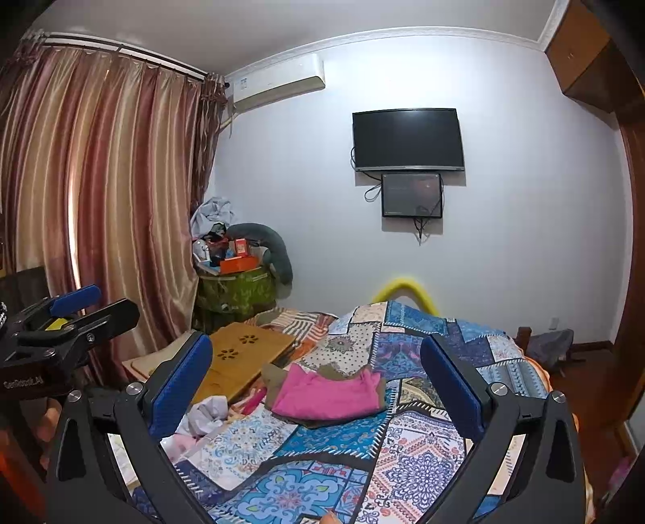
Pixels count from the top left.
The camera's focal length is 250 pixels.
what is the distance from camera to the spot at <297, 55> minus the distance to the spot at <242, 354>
about 2.3 feet

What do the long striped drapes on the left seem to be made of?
They seem to be made of a shiny, satin-like fabric.

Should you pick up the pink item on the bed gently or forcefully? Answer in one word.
Gently

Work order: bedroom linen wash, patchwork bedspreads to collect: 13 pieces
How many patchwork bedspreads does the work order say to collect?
13 pieces

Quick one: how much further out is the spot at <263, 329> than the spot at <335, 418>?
about 1.9 feet

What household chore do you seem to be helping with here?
Folding or tidying clothes

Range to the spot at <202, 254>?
about 6.0 feet

